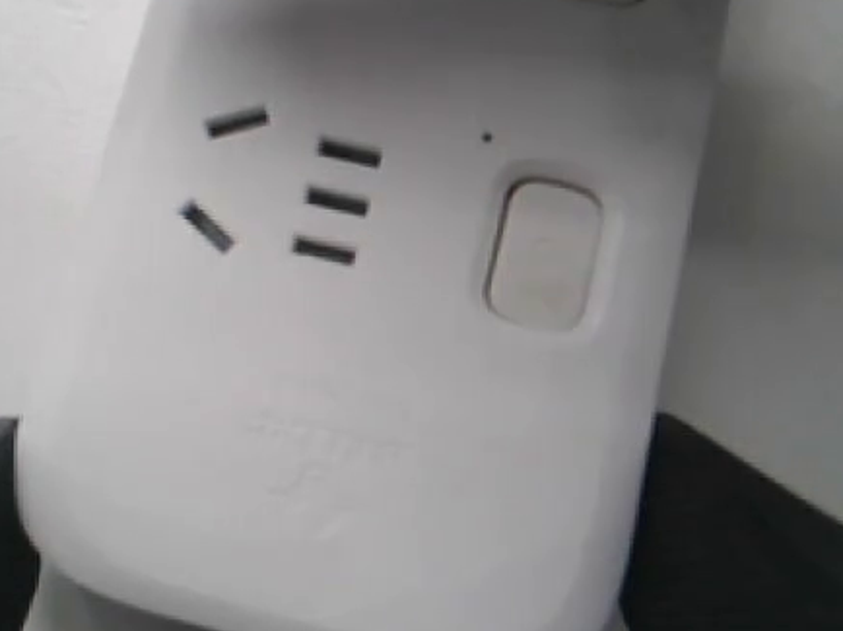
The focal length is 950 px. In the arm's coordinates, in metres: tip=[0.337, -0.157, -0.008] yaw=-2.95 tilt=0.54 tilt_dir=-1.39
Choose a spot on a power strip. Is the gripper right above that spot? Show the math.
Power strip: at (338, 414)
Going straight down, the gripper lands at: (334, 524)
Offset right in the picture ≈ 0.000 m
Offset up in the picture ≈ 0.013 m
Picture right, in the arm's axes = (cos(yaw), sin(yaw)) = (cos(-2.95), sin(-2.95)) = (-0.982, -0.190)
Picture up, in the arm's axes = (-sin(yaw), cos(yaw)) = (0.190, -0.982)
Move = offset right * picture right + offset up * picture up = 0.000 * (-0.982, -0.190) + 0.013 * (0.190, -0.982) = (0.002, -0.013) m
Goal = tip + move = (0.337, -0.157) + (0.002, -0.013) = (0.339, -0.170) m
Length of the move = sqrt(0.002^2 + (-0.013)^2) = 0.013 m
Lined up (within 0.02 m)? 0.013 < 0.02, so yes
